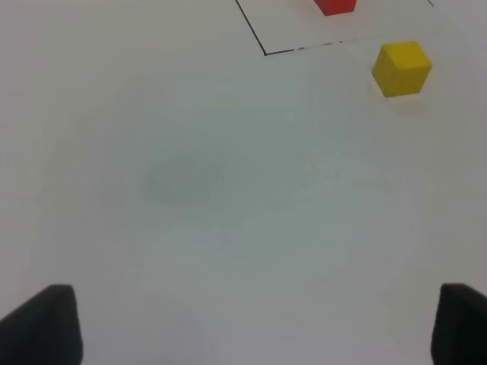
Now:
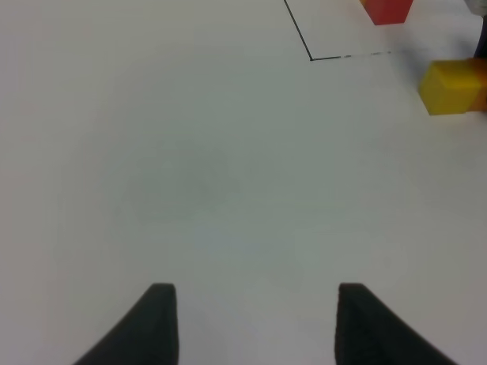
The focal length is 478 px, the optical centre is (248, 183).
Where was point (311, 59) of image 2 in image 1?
[265, 54]
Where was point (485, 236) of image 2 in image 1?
[449, 208]
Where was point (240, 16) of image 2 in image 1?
[192, 18]
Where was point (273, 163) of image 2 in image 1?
[237, 159]
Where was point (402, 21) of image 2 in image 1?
[351, 10]
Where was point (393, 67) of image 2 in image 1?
[346, 55]
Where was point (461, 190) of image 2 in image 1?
[422, 167]
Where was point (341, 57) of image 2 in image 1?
[295, 49]
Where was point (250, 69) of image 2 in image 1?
[206, 70]
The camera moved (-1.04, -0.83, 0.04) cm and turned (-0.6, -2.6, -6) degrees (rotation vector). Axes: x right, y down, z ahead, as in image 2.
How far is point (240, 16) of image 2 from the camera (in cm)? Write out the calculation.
Match in image 1: (192, 18)
Lens distortion: small
With the camera's turn undone = (192, 18) rotated by (0.6, 2.6, 6) degrees = (231, 9)
Parallax in x = 231 - 240 = -9 px, too small to triangulate
Estimated depth ≈ 58.4 cm
